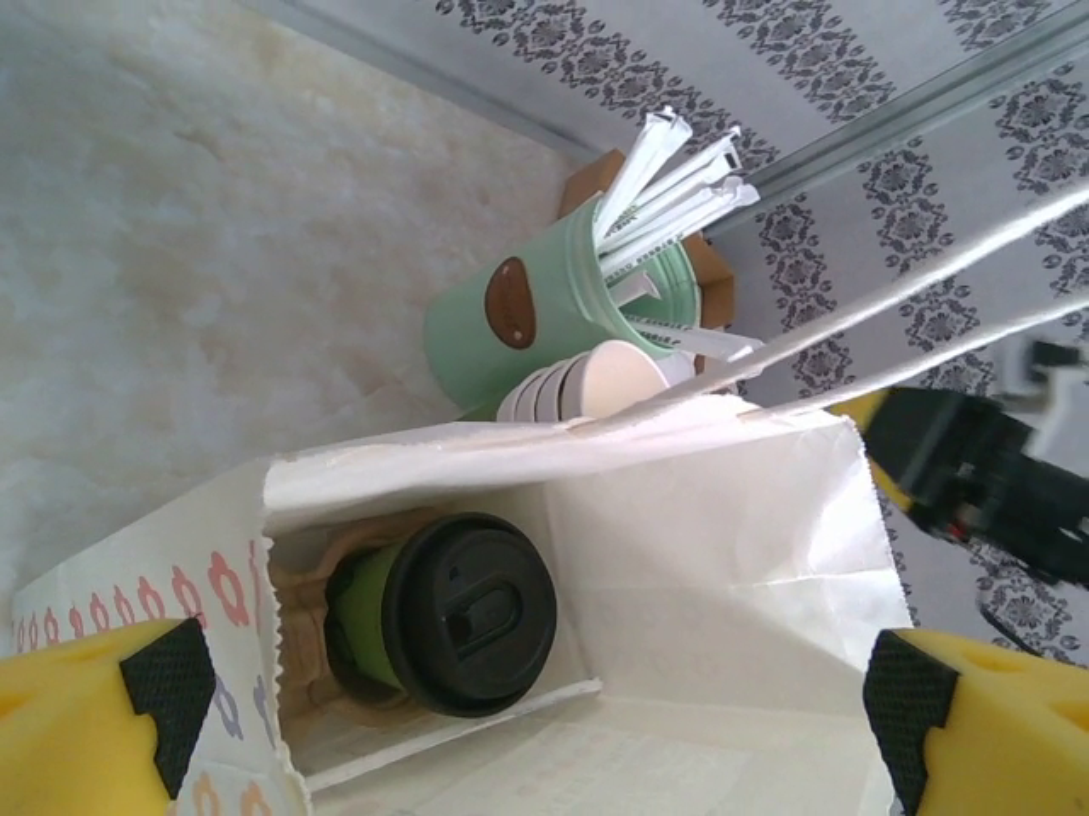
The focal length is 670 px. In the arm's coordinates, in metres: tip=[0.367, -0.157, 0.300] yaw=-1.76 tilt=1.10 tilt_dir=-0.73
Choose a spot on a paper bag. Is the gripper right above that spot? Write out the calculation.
Paper bag: pixel (712, 544)
Where the gripper would land: (51, 685)
Offset right in the image ≈ 0.177 m
Offset up in the image ≈ 0.056 m
Image right, in the arm's axes = (cos(yaw), sin(yaw)) = (cos(-1.76), sin(-1.76)) = (-0.188, -0.982)
Image up, in the arm's axes = (-sin(yaw), cos(yaw)) = (0.982, -0.188)
Move = offset right · image right + offset up · image up = 0.177 · (-0.188, -0.982) + 0.056 · (0.982, -0.188) = (0.022, -0.184) m
Goal = tip + move = (0.367, -0.157) + (0.022, -0.184) = (0.389, -0.341) m
Distance to move = √(0.022² + (-0.184)²) = 0.185 m
Lined up (within 0.02 m)? 0.185 ≥ 0.02, so no
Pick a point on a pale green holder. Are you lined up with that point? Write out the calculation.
Pale green holder: pixel (482, 347)
Where the gripper would land: (51, 685)
Offset right in the image ≈ 0.172 m
Offset up in the image ≈ 0.207 m
Image right, in the arm's axes = (cos(yaw), sin(yaw)) = (cos(-1.76), sin(-1.76)) = (-0.188, -0.982)
Image up, in the arm's axes = (-sin(yaw), cos(yaw)) = (0.982, -0.188)
Move = offset right · image right + offset up · image up = 0.172 · (-0.188, -0.982) + 0.207 · (0.982, -0.188) = (0.171, -0.208) m
Goal = tip + move = (0.367, -0.157) + (0.171, -0.208) = (0.538, -0.365) m
Distance to move = √(0.171² + (-0.208)²) = 0.269 m
Lined up (within 0.02 m)? 0.269 ≥ 0.02, so no
